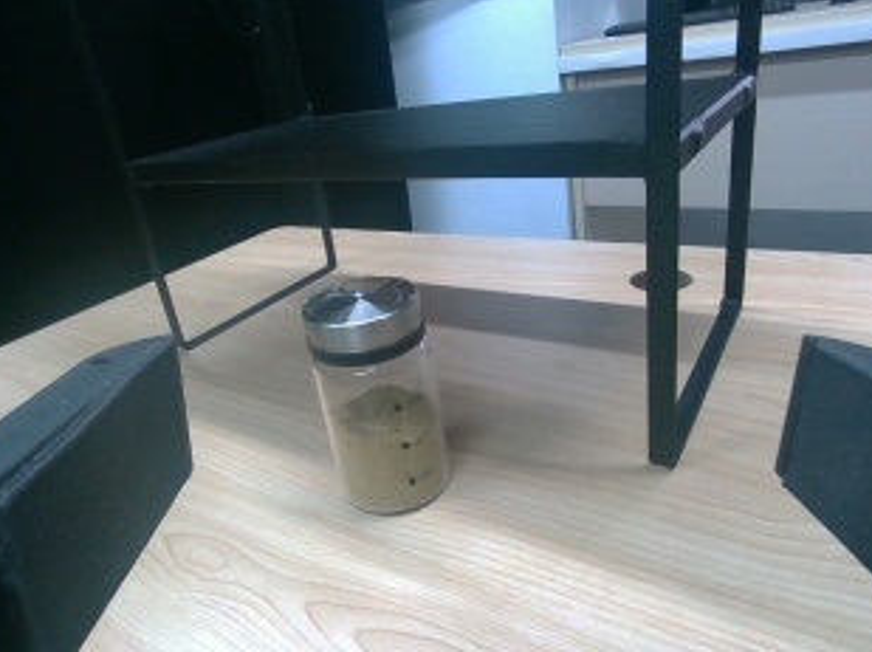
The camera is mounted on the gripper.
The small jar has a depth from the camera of 347 mm.
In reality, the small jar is 71 mm wide.
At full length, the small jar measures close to 147 mm.
